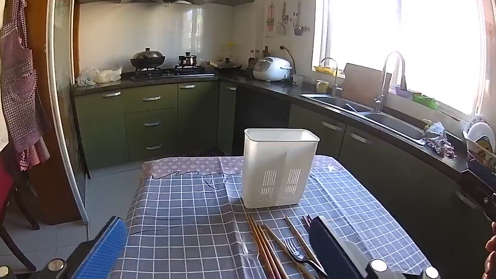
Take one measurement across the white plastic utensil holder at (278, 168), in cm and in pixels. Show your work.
True size ~ 16.6 cm
Edge pixels: (278, 206), (281, 128)
Size in the image = sqrt((281 - 278)**2 + (206 - 128)**2) = 78 px
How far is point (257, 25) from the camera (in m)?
1.979
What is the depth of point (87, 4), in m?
1.475
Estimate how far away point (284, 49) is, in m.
1.834
